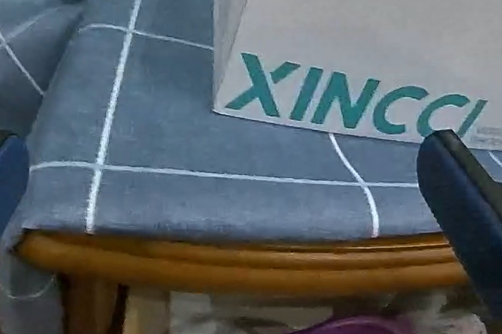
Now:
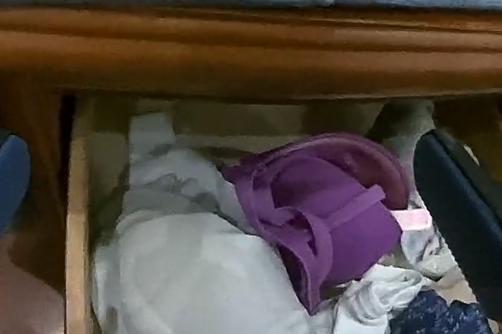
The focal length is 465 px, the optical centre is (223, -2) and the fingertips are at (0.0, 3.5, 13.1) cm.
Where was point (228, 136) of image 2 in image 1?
[262, 307]
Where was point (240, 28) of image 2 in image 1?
[302, 258]
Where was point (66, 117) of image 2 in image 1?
[121, 294]
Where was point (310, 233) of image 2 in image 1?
out of view
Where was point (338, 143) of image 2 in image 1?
[364, 323]
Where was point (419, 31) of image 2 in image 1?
[441, 248]
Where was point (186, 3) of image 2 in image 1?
[262, 242]
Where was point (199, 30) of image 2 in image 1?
[270, 260]
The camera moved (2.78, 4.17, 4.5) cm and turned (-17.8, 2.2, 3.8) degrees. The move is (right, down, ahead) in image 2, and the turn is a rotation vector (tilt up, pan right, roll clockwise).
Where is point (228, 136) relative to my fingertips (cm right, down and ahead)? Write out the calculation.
In image 1: (262, 307)
Lens distortion: too large to triangulate
Depth ≈ 37.4 cm
Right of the camera ≈ 0.5 cm
Down from the camera ≈ 11.4 cm
From the fingertips = (right, down, depth) − fingertips = (0.5, 11.4, 37.4) − (0.0, 3.5, 13.1) = (0.5, 7.9, 24.3) cm
Between the fingers? no
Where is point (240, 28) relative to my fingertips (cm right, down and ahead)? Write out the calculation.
In image 1: (302, 258)
Lens distortion: too large to triangulate
Depth ≈ 16.4 cm
Right of the camera = (x − centre x) × depth ÷ focal length = (240 − 223) × 16.4 ÷ 465 = 0.6 cm
Down from the camera = (y − centre y) × depth ÷ focal length = (28 − (-2)) × 16.4 ÷ 465 = 1.1 cm
From the fingertips = (right, down, depth) − fingertips = (0.6, 1.1, 16.4) − (0.0, 3.5, 13.1) = (0.6, -2.4, 3.3) cm
Between the fingers? no
